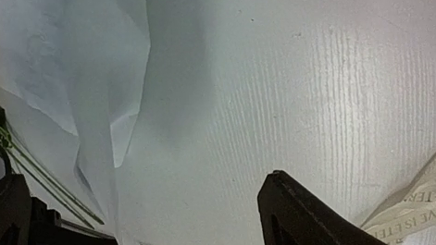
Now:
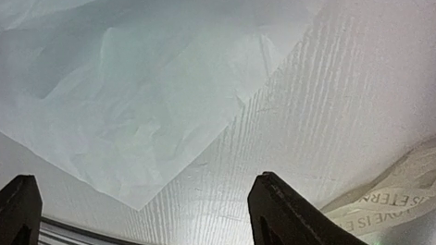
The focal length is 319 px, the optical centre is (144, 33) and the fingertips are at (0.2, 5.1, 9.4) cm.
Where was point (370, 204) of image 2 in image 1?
[409, 204]
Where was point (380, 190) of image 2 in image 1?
[416, 190]
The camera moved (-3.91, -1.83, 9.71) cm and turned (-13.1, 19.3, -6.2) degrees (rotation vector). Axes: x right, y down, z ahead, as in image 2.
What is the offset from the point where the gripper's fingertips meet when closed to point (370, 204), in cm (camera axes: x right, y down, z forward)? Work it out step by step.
In image 1: (409, 204)
Lens distortion: too large to triangulate
Estimated depth ≈ 18.3 cm
Right of the camera ≈ 18.0 cm
Down from the camera ≈ 13.6 cm
Offset = (right, down, depth) − fingertips = (18.0, 13.6, 18.3) − (0.2, 5.1, 9.4) = (17.8, 8.5, 8.9) cm
Between the fingers? no
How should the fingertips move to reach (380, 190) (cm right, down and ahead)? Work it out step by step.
In image 1: (416, 190)
Lens distortion: too large to triangulate
Estimated depth ≈ 18.3 cm
Right of the camera ≈ 18.8 cm
Down from the camera ≈ 12.5 cm
Offset = (right, down, depth) − fingertips = (18.8, 12.5, 18.3) − (0.2, 5.1, 9.4) = (18.6, 7.4, 8.9) cm
Between the fingers? no
